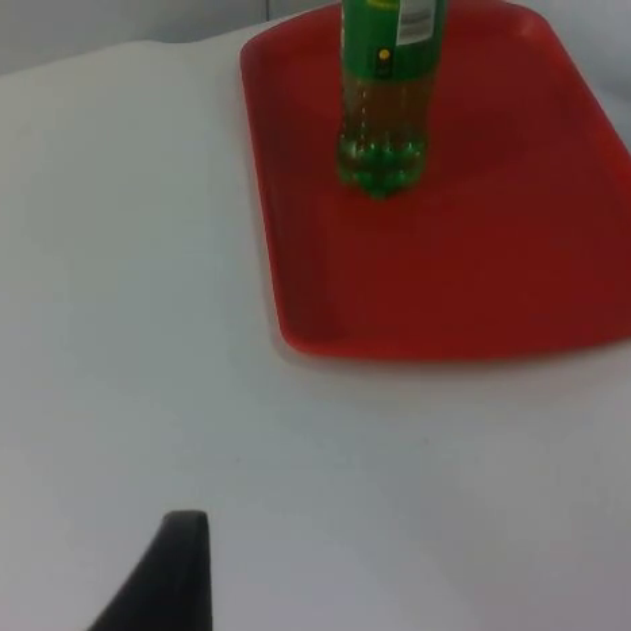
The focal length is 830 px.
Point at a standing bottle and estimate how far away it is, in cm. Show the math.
Pixel: (385, 122)
Endpoints: (342, 97), (430, 99)
Size in the image = √((430 − 342)² + (99 − 97)²) = 88 px
Physical size ≈ 5.6 cm
Depth = focal length × physical size ÷ size in the image = 830 × 5.6 ÷ 88 = 52.8 cm
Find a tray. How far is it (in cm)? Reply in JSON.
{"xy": [468, 270], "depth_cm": 53.2}
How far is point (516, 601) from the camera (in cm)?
39.6
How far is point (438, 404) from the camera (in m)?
0.471
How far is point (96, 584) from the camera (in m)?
0.415
